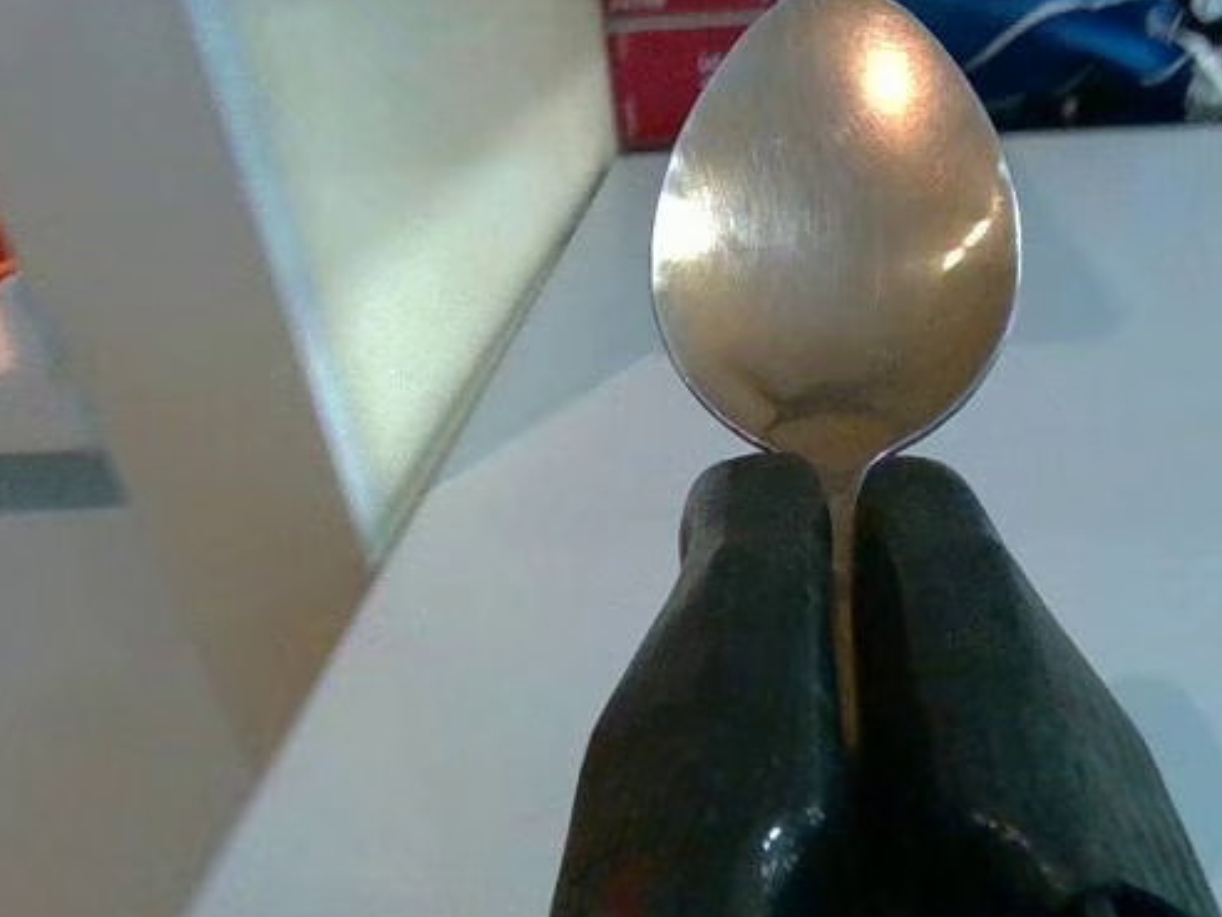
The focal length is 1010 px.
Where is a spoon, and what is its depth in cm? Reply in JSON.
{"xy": [833, 274], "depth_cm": 11.8}
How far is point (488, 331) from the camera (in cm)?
50.4
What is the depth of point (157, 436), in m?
0.330
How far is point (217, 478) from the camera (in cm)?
33.9
